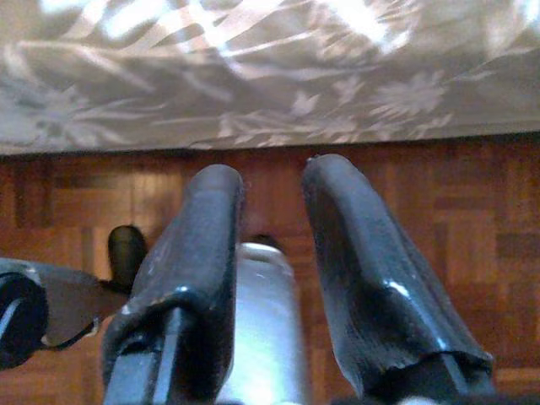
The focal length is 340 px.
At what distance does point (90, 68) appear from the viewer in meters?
0.315

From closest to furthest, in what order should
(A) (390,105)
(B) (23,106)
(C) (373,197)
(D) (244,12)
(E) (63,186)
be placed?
1. (C) (373,197)
2. (D) (244,12)
3. (B) (23,106)
4. (A) (390,105)
5. (E) (63,186)

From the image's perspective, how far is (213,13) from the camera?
0.281 m

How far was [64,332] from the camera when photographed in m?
0.384

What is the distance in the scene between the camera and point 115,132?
45.4 cm

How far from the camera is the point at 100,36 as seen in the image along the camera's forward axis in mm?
285

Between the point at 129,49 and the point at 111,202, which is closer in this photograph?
the point at 129,49

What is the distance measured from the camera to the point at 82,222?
2.250 feet

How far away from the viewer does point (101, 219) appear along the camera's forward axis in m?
0.686

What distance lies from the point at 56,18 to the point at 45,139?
0.244 meters

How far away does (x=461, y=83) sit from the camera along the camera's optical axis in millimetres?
406

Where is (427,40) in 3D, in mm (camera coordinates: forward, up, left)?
(325, 152, -156)

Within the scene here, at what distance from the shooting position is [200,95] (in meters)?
0.381

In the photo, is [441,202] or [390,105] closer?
[390,105]

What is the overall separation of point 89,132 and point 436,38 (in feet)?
1.401

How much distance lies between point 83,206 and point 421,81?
644mm

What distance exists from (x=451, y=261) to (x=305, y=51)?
616mm

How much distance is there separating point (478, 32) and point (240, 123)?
286 mm

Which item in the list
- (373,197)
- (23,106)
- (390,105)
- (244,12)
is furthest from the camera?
(390,105)

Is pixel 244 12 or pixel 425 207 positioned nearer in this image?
pixel 244 12

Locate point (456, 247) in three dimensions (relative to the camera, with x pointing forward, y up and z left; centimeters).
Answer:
(73.0, -10.9, -41.5)

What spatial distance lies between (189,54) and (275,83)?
0.101 meters

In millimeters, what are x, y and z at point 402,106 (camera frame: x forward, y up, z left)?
(465, 126, -189)
